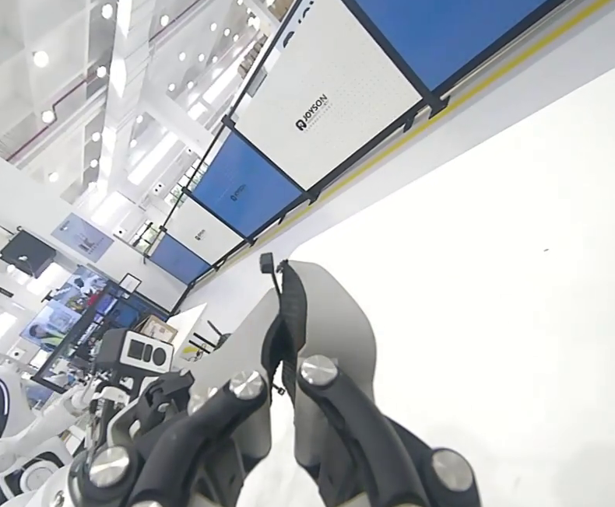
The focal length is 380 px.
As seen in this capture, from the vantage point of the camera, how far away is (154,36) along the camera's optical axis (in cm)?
628.5

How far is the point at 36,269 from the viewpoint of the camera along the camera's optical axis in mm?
4546

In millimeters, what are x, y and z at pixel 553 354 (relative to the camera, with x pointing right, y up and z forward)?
(162, -68, 233)

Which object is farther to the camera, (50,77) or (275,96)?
(50,77)

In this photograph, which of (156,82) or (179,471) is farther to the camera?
(156,82)

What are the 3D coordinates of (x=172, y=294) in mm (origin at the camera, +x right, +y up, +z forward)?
(-1981, -631, 5091)

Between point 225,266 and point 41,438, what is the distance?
3354 millimetres

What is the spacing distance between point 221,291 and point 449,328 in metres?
3.770

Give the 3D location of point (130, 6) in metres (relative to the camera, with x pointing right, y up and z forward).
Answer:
(-2.616, 3.600, 5.478)

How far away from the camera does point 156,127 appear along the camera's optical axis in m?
6.553

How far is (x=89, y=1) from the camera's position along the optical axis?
5044 mm

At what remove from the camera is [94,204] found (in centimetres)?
625.4

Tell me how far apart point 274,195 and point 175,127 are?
407.5 cm

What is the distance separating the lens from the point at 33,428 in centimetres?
117.9

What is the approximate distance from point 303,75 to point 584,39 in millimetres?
1506

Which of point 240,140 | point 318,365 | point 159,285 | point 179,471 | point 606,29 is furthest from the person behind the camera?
point 159,285

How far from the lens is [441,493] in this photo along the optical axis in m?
0.063

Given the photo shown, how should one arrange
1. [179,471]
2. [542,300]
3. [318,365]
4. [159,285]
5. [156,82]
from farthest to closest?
[156,82]
[159,285]
[542,300]
[318,365]
[179,471]

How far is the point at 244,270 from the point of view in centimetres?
365.4

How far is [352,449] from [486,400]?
22.0 centimetres

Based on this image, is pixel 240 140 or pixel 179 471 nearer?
pixel 179 471

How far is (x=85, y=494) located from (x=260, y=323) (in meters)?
0.060

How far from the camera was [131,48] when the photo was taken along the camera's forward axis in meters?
5.895
